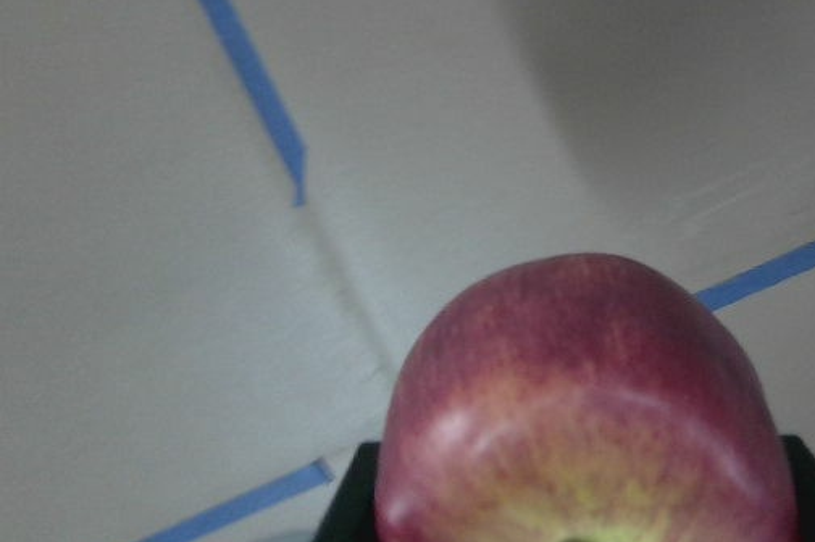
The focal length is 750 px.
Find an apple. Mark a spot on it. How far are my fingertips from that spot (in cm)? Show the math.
Where the fingertips would meet: pixel (575, 472), depth ≈ 16.0 cm
Apple: pixel (583, 437), depth ≈ 12.3 cm
Ahead = object depth - fingertip depth = 12.3 - 16.0 = -3.7 cm
Right of the fingertips ≈ -0.2 cm
Down from the fingertips ≈ -1.9 cm
Total distance = √(ahead² + right² + down²) = √((-3.7)² + (-0.2)² + (-1.9)²) = 4.2 cm
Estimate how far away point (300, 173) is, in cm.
27.2
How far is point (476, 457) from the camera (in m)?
0.12
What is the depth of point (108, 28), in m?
0.26
